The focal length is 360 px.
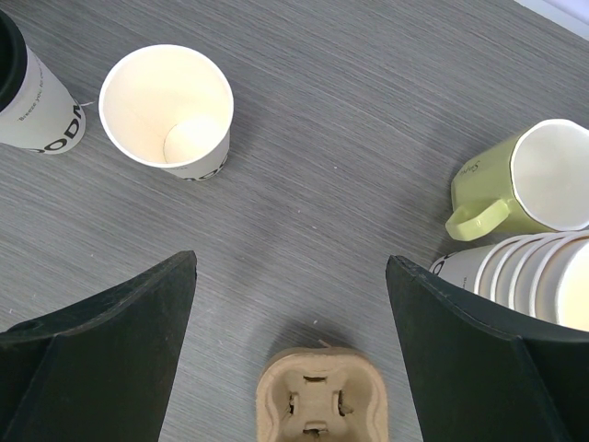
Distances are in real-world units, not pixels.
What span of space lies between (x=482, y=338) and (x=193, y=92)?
0.944 ft

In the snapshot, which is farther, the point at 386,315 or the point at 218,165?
the point at 386,315

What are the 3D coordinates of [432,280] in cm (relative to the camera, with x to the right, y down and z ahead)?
(4.1, 1.8, 10.9)

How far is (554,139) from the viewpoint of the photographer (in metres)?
0.283

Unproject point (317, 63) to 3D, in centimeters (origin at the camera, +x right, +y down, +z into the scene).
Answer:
(2.3, -16.3, 37.2)

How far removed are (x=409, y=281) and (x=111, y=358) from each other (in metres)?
0.089

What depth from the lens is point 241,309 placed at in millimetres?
342

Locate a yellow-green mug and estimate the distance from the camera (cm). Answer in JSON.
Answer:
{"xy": [537, 179], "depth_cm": 32.3}

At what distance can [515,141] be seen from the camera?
0.855ft

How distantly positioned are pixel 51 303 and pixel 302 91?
0.314 metres

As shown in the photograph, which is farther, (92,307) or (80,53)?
(80,53)

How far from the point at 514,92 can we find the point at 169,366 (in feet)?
1.415

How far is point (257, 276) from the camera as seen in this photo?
34.7 cm

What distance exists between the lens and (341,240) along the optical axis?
1.170 feet

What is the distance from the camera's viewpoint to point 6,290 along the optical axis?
326mm

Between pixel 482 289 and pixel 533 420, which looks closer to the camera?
pixel 533 420

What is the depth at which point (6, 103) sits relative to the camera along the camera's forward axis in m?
0.235

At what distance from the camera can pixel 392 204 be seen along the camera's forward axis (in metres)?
0.364
